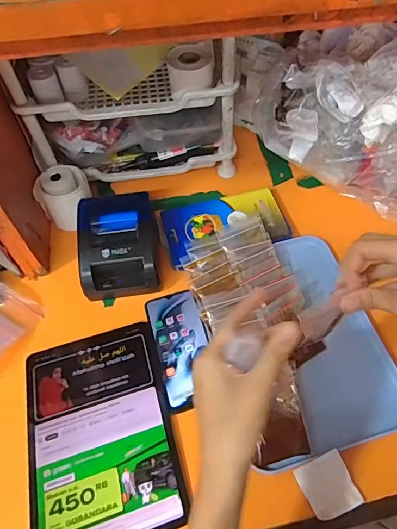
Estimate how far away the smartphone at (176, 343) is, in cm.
56.0
